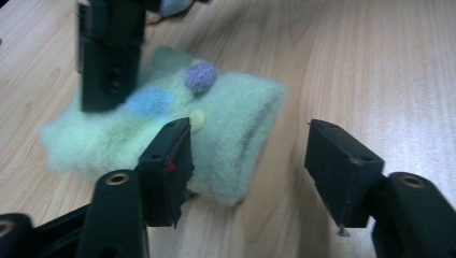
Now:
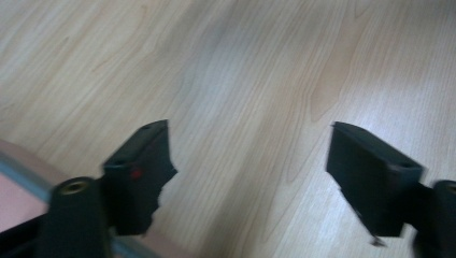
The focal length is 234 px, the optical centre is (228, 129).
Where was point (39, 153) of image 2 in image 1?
out of view
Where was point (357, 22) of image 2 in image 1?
[298, 49]
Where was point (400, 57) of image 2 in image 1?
[381, 84]
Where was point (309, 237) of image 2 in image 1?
out of view
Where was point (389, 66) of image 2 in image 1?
[367, 103]
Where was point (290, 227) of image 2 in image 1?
out of view
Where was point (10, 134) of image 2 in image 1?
out of view
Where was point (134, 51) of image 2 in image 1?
[1, 168]
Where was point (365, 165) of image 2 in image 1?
on the gripper
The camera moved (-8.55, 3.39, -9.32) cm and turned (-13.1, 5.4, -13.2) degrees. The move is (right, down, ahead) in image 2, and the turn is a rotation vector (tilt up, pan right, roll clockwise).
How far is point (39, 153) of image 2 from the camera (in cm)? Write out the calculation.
In image 1: out of view, so can't triangulate
Depth by eye ≈ 21.9 cm
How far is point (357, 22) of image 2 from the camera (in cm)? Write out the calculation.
In image 1: (298, 49)
Lens distortion: small
Without the rotation = (298, 49) rotated by (13.1, -5.4, 13.2) degrees = (304, 5)
Shift in x = 304 - 357 = -53 px
Pixels from centre = 304 - 228 = 76 px
Depth = (focal length · move right - pixels from centre · move ahead) / shift = (234 · (-8.55) - 76 · (-9.32)) / (-53) = (-2000.7 - (-708.32)) / (-53) = -1292.38 / (-53) = 24.4 cm
